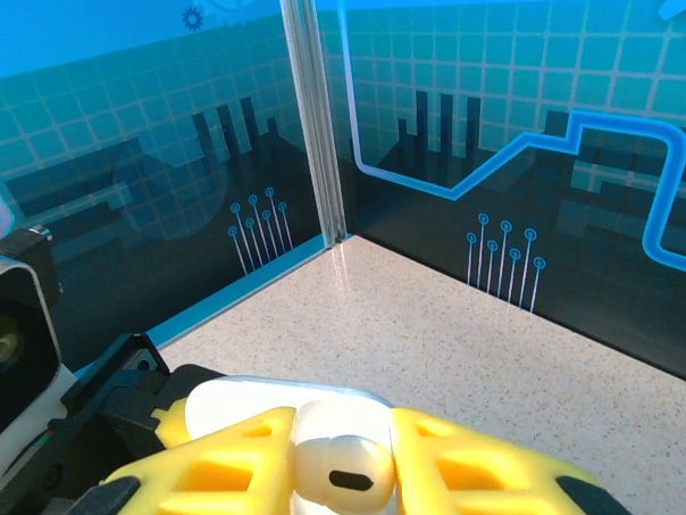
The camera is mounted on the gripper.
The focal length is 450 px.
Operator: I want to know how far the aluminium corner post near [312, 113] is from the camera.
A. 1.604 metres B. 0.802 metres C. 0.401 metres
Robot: B
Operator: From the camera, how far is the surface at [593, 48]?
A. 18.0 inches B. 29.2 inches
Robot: A
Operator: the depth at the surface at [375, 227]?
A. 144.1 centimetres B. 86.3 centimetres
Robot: B
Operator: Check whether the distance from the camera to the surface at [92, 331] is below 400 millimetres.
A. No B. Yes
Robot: A
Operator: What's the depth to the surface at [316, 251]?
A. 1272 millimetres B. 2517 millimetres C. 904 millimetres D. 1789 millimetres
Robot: C
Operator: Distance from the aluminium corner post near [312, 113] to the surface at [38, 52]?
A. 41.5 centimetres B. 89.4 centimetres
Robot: A
